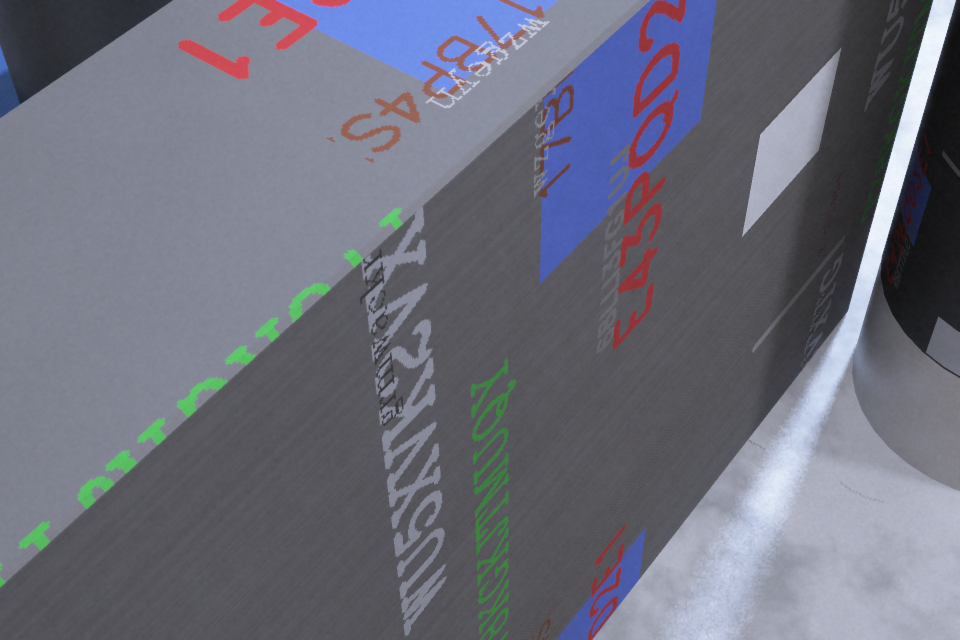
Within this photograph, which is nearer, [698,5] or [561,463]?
[698,5]

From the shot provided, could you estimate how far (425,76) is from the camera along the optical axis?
0.185 metres

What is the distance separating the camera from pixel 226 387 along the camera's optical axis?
0.153 meters

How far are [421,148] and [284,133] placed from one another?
1.8 cm

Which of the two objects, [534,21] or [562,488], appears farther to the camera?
[562,488]

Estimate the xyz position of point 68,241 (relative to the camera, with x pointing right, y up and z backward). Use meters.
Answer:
(-0.049, 0.009, -0.166)

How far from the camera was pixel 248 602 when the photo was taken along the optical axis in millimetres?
181

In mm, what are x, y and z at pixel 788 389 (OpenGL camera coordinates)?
(85, -19, -386)

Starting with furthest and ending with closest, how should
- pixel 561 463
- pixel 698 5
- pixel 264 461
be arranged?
pixel 561 463 → pixel 698 5 → pixel 264 461

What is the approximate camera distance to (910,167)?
33.4cm

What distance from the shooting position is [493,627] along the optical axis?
269 millimetres

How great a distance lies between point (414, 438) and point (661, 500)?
142 millimetres

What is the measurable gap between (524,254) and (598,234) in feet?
0.077

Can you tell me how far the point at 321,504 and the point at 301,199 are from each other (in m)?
0.042

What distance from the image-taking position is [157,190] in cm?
17.2

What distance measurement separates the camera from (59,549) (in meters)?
0.142

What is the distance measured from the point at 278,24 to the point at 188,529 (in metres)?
0.073

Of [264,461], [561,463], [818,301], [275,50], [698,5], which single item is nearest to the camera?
[264,461]

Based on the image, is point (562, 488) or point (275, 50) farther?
point (562, 488)

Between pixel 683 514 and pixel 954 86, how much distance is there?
123 millimetres

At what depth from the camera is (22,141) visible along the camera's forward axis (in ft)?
0.584

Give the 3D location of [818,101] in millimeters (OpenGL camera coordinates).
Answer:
(69, 44, -285)

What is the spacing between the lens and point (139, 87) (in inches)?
7.27
